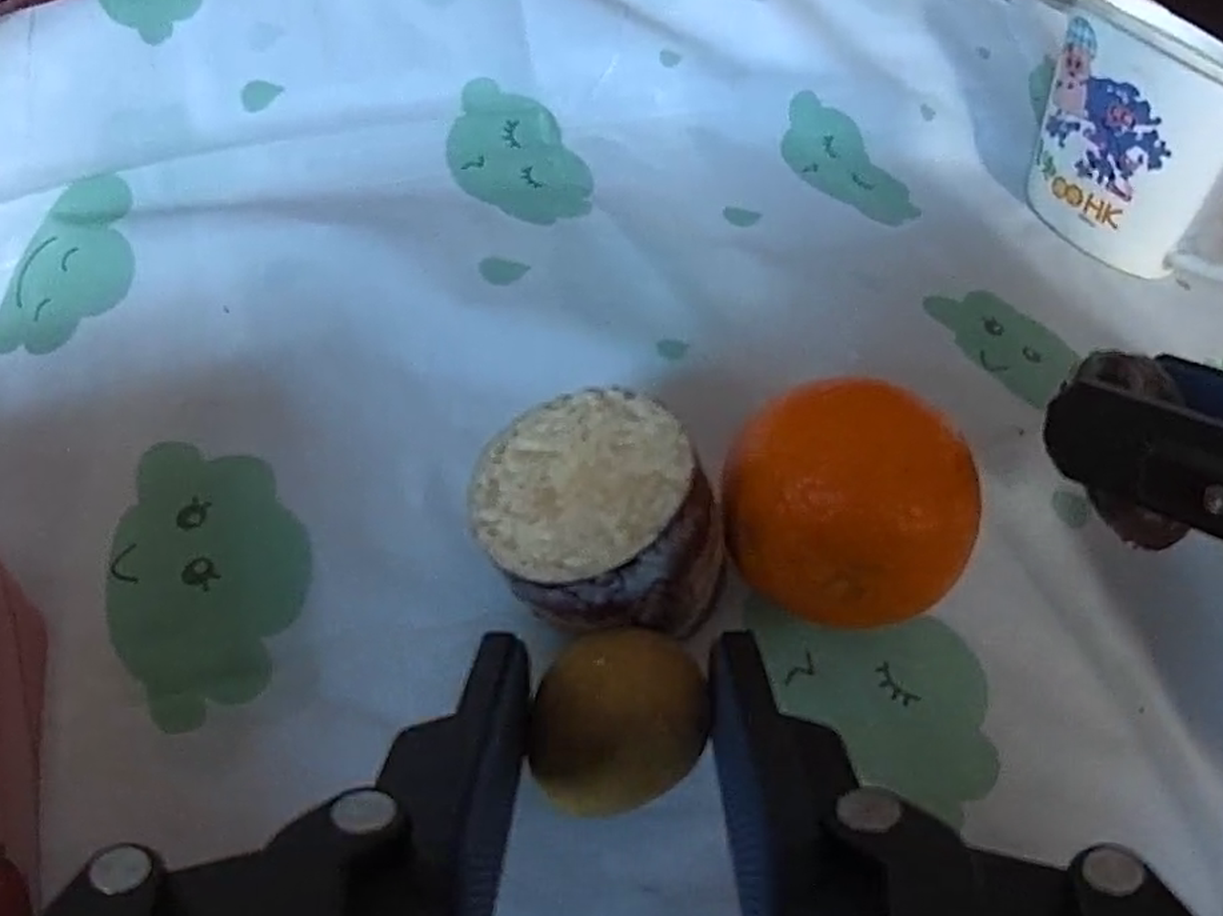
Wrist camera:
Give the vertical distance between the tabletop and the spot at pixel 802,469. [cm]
3.5 centimetres
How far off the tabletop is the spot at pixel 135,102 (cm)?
3.1 centimetres
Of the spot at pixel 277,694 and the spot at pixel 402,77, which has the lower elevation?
The spot at pixel 277,694
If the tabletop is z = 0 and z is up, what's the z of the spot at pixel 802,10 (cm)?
4.1 centimetres
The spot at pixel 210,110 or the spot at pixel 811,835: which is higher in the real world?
The spot at pixel 811,835
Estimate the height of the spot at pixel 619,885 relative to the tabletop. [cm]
0.0 centimetres
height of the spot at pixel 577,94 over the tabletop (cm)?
1.5 centimetres
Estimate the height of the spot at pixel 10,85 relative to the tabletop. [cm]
4.5 centimetres
